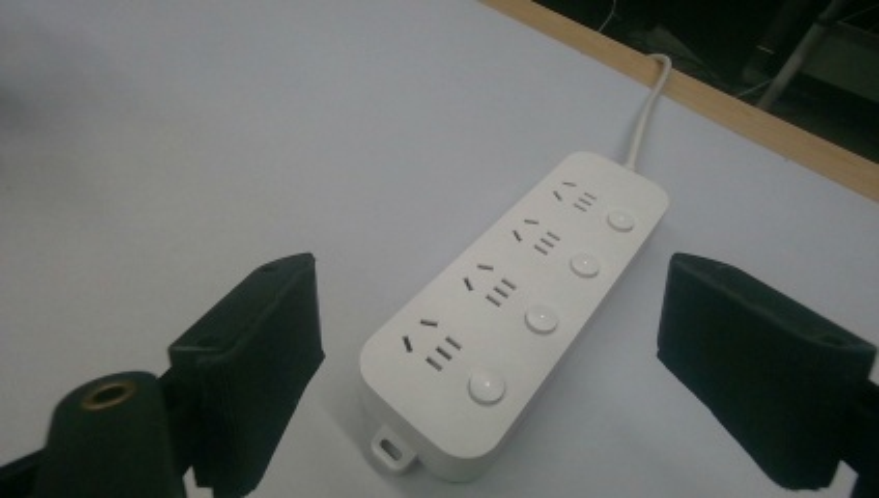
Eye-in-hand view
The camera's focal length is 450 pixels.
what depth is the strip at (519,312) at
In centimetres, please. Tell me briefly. In camera coordinates, the strip at (519,312) has a depth of 20.3 cm.
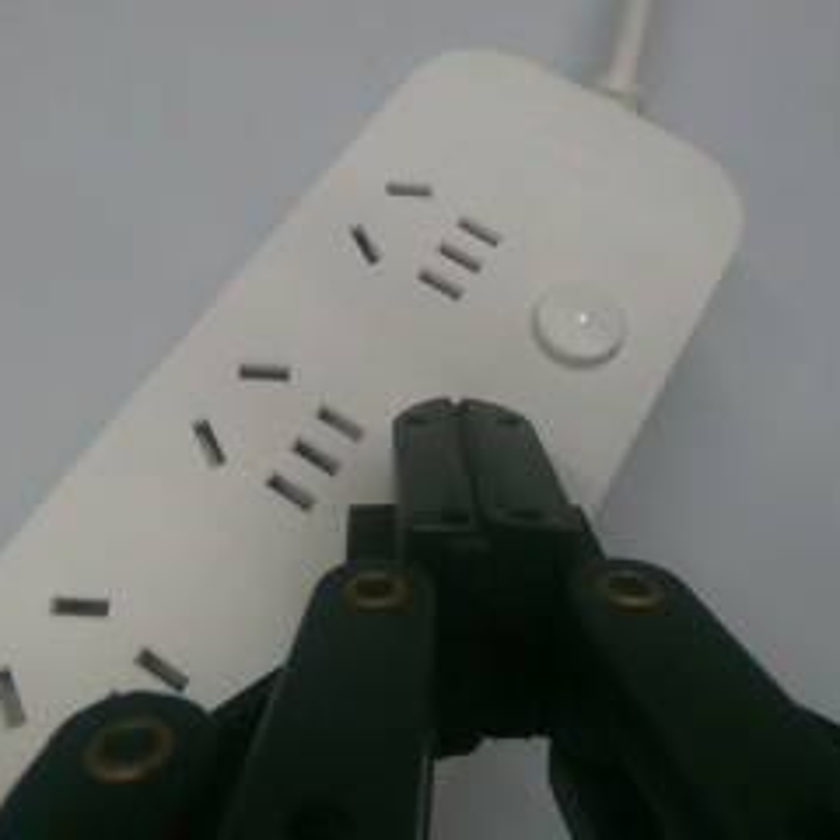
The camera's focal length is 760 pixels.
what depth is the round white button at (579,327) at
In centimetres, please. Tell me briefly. In camera coordinates, the round white button at (579,327) has a depth of 11.9 cm.
